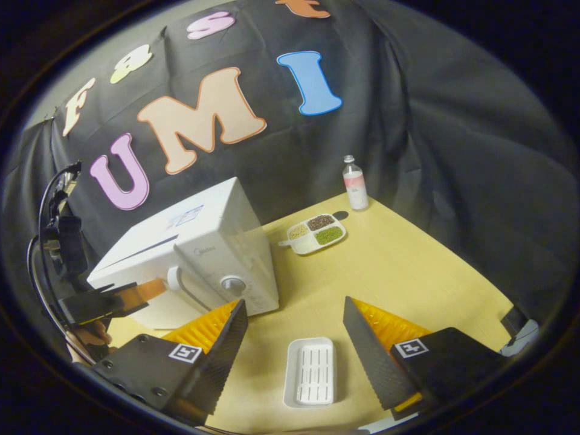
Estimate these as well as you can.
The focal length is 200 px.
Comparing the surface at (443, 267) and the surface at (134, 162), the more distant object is the surface at (134, 162).
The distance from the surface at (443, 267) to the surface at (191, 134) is 0.77 m.
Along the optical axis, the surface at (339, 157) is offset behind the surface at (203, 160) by 0.10 m.
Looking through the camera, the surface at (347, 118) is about 0.57 m away.
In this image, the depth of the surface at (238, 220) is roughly 0.35 m.
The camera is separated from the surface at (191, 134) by 0.49 m.
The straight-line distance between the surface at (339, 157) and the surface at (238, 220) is 0.47 m.
